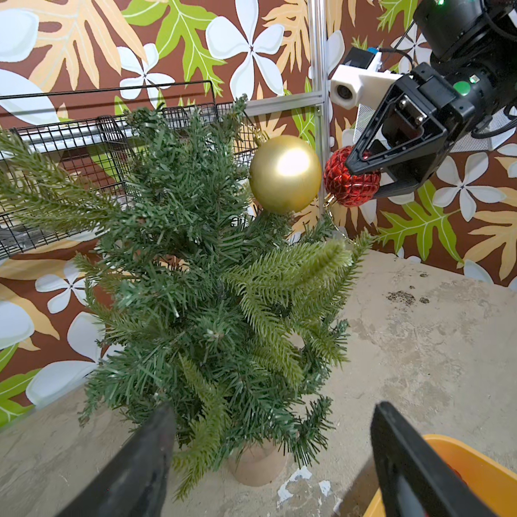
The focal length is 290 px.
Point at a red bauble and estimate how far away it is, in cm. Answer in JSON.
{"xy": [348, 184], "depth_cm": 27.0}
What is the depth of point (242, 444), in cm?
20.5
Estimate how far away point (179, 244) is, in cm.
23.7
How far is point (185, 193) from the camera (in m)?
0.21
